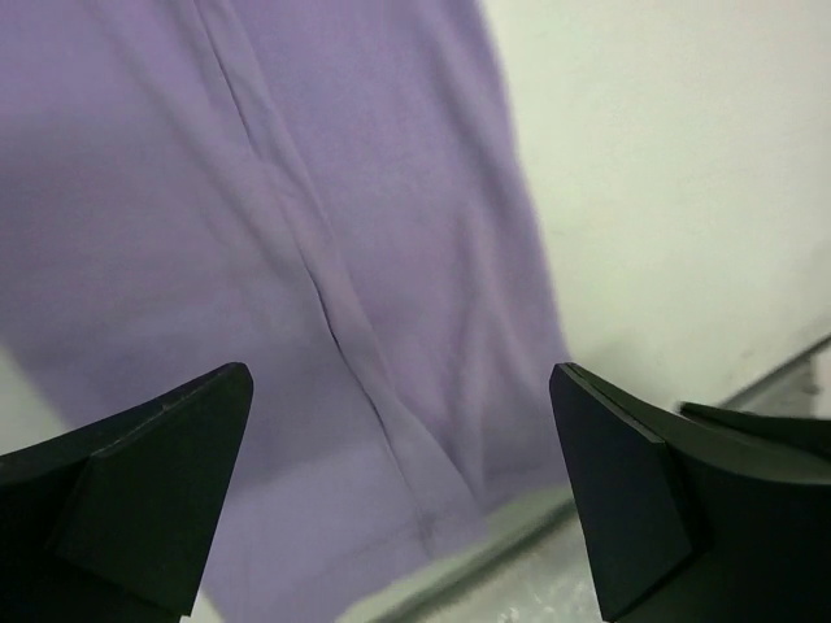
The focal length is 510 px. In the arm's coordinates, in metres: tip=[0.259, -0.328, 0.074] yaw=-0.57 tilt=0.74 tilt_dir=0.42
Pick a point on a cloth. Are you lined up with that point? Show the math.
Cloth: at (275, 187)
Where the gripper would land if it went straight down: (322, 308)
Error right in the image ≈ -0.015 m
Error up in the image ≈ 0.052 m
Image right, in the arm's axes = (cos(yaw), sin(yaw)) = (cos(-0.57), sin(-0.57)) = (0.842, -0.540)
Image up, in the arm's axes = (-sin(yaw), cos(yaw)) = (0.540, 0.842)
Move = error right · image right + error up · image up = -0.015 · (0.842, -0.540) + 0.052 · (0.540, 0.842) = (0.015, 0.052) m
Goal = tip + move = (0.259, -0.328) + (0.015, 0.052) = (0.274, -0.276) m
Length of the move = √(0.015² + 0.052²) = 0.054 m
Lined up (within 0.02 m)? 0.054 ≥ 0.02, so no
